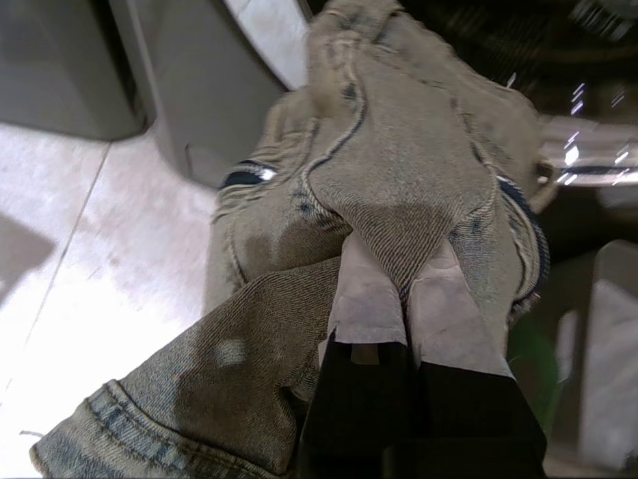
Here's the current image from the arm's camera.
The surface at column 204, row 232 — depth? Reply in plain English. Looks like 714 millimeters.
The surface at column 98, row 209 — depth? Reply in plain English. Looks like 676 millimeters.
The surface at column 54, row 255 — depth? Reply in plain English. Looks like 640 millimeters.
The surface at column 103, row 308 — depth? Reply in plain English. Looks like 646 millimeters.
The surface at column 26, row 300 — depth? Reply in plain English. Looks like 617 millimeters.
The surface at column 5, row 421 — depth? Reply in plain English. Looks like 580 millimeters.
